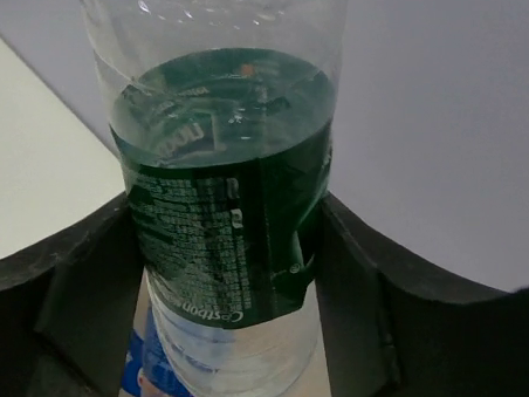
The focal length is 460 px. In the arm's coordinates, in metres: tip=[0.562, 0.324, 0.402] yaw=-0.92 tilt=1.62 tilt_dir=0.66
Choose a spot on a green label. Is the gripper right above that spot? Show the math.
Green label: at (229, 228)
Where the gripper would land: (228, 197)
Gap right in the picture ≈ -0.008 m
Gap up in the picture ≈ -0.028 m
Picture right, in the arm's axes = (cos(yaw), sin(yaw)) = (cos(-0.92), sin(-0.92)) = (0.606, -0.796)
Picture up, in the arm's axes = (-sin(yaw), cos(yaw)) = (0.796, 0.606)
Move = gap right * picture right + gap up * picture up = -0.008 * (0.606, -0.796) + (-0.028) * (0.796, 0.606) = (-0.027, -0.011) m
New position = tip + move = (0.562, 0.324) + (-0.027, -0.011) = (0.535, 0.313) m
Distance to move = sqrt((-0.027)^2 + (-0.011)^2) = 0.029 m
Lined up (within 0.02 m)? 0.029 >= 0.02, so no
